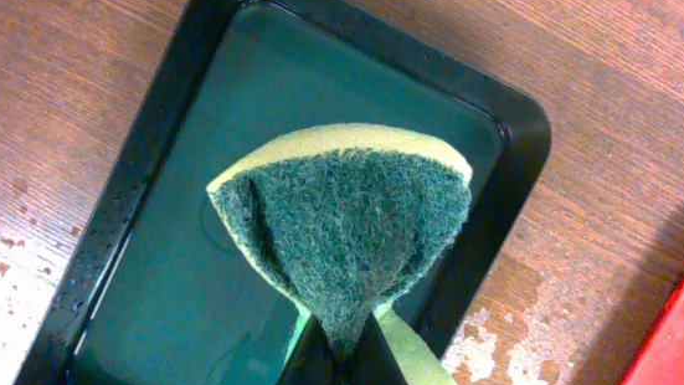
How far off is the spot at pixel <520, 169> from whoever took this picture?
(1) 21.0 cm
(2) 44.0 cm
1
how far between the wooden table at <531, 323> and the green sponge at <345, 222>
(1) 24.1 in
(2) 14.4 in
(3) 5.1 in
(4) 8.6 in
4
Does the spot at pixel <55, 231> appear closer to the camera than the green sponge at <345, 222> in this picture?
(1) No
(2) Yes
1
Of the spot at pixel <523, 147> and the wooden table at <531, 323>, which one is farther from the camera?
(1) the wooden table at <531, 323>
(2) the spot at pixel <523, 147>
1
